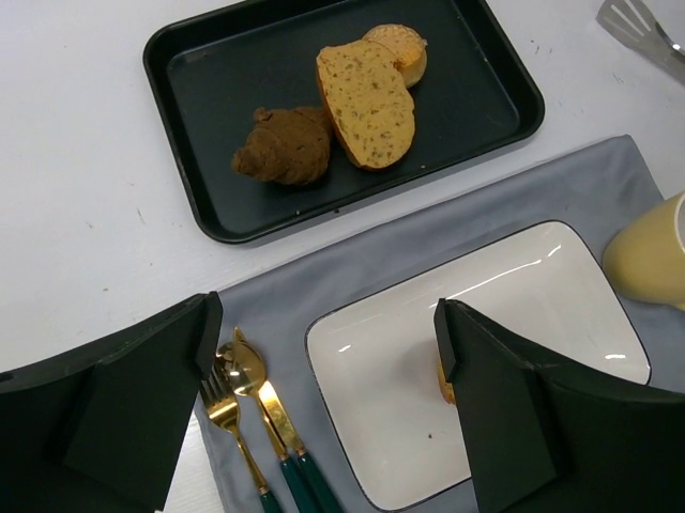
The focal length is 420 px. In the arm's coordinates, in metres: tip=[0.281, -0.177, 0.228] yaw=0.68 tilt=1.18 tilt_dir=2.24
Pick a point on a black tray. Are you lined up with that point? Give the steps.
Black tray: pixel (225, 63)
Where the gripper would land if lowered straight down: (326, 351)
Offset right in the picture ~ -0.109 m
Offset up in the picture ~ 0.287 m
Picture right, in the arm's axes = (cos(yaw), sin(yaw)) = (cos(0.68), sin(0.68)) = (0.778, 0.629)
Picture up, in the arm's axes = (-sin(yaw), cos(yaw)) = (-0.629, 0.778)
Move = offset right * picture right + offset up * picture up = -0.109 * (0.778, 0.629) + 0.287 * (-0.629, 0.778) = (-0.265, 0.155) m
New position = tip + move = (0.281, -0.177) + (-0.265, 0.155) = (0.016, -0.022) m
Distance to move = sqrt((-0.265)**2 + 0.155**2) = 0.307 m
Lined up (within 0.02 m)? 0.307 >= 0.02, so no
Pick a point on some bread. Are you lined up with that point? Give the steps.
Bread: pixel (367, 98)
Where the gripper would land if lowered straight down: (326, 351)
Offset right in the picture ~ 0.032 m
Offset up in the picture ~ 0.217 m
Picture right, in the arm's axes = (cos(yaw), sin(yaw)) = (cos(0.68), sin(0.68)) = (0.778, 0.629)
Picture up, in the arm's axes = (-sin(yaw), cos(yaw)) = (-0.629, 0.778)
Move = offset right * picture right + offset up * picture up = 0.032 * (0.778, 0.629) + 0.217 * (-0.629, 0.778) = (-0.112, 0.189) m
New position = tip + move = (0.281, -0.177) + (-0.112, 0.189) = (0.169, 0.012) m
Distance to move = sqrt((-0.112)**2 + 0.189**2) = 0.220 m
Lined up (within 0.02 m)? 0.220 >= 0.02, so no
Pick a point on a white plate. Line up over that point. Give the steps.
White plate: pixel (536, 280)
Where the gripper would land if lowered straight down: (326, 351)
Offset right in the picture ~ 0.176 m
Offset up in the picture ~ 0.060 m
Picture right, in the arm's axes = (cos(yaw), sin(yaw)) = (cos(0.68), sin(0.68)) = (0.778, 0.629)
Picture up, in the arm's axes = (-sin(yaw), cos(yaw)) = (-0.629, 0.778)
Move = offset right * picture right + offset up * picture up = 0.176 * (0.778, 0.629) + 0.060 * (-0.629, 0.778) = (0.099, 0.157) m
New position = tip + move = (0.281, -0.177) + (0.099, 0.157) = (0.380, -0.020) m
Distance to move = sqrt(0.099**2 + 0.157**2) = 0.186 m
Lined up to begin with (within 0.02 m)? 0.186 >= 0.02, so no
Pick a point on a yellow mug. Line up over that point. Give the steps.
Yellow mug: pixel (643, 262)
Where the gripper would land if lowered straight down: (326, 351)
Offset right in the picture ~ 0.241 m
Offset up in the picture ~ 0.065 m
Picture right, in the arm's axes = (cos(yaw), sin(yaw)) = (cos(0.68), sin(0.68)) = (0.778, 0.629)
Picture up, in the arm's axes = (-sin(yaw), cos(yaw)) = (-0.629, 0.778)
Move = offset right * picture right + offset up * picture up = 0.241 * (0.778, 0.629) + 0.065 * (-0.629, 0.778) = (0.147, 0.202) m
New position = tip + move = (0.281, -0.177) + (0.147, 0.202) = (0.428, 0.025) m
Distance to move = sqrt(0.147**2 + 0.202**2) = 0.250 m
Lined up to begin with (within 0.02 m)? 0.250 >= 0.02, so no
